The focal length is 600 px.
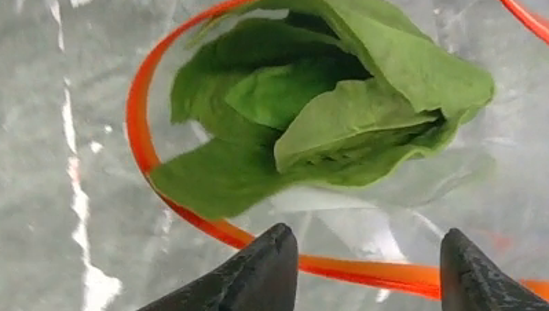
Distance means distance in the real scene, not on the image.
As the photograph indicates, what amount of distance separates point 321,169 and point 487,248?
0.988 feet

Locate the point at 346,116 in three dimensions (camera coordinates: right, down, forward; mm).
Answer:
(20, -11, 162)

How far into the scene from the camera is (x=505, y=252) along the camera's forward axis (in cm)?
44.3

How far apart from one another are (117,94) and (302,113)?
0.398 feet

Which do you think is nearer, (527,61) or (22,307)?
(22,307)

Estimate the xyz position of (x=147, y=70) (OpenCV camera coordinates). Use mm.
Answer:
(-52, -36, 269)

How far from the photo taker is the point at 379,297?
37.5 centimetres

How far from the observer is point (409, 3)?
13.34 inches

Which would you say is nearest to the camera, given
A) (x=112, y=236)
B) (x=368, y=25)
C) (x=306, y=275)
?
(x=368, y=25)

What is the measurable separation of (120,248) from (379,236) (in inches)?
6.14

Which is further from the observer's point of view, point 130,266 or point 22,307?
point 130,266

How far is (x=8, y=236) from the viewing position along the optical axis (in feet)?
0.84

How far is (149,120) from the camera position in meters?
0.27

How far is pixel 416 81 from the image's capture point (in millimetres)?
159

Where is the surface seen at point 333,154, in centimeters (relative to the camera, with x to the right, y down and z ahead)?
(1.8, 0.0, 17.2)

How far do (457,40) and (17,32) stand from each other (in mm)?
246

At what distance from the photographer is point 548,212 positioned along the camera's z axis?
0.47 meters

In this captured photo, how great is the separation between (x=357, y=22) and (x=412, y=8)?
198 millimetres

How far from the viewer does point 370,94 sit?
163 millimetres

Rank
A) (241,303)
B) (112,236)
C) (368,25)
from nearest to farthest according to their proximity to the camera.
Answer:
(241,303) → (368,25) → (112,236)

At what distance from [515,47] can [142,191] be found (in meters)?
0.28

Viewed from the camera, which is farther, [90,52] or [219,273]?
[90,52]

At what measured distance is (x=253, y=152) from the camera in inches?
7.18
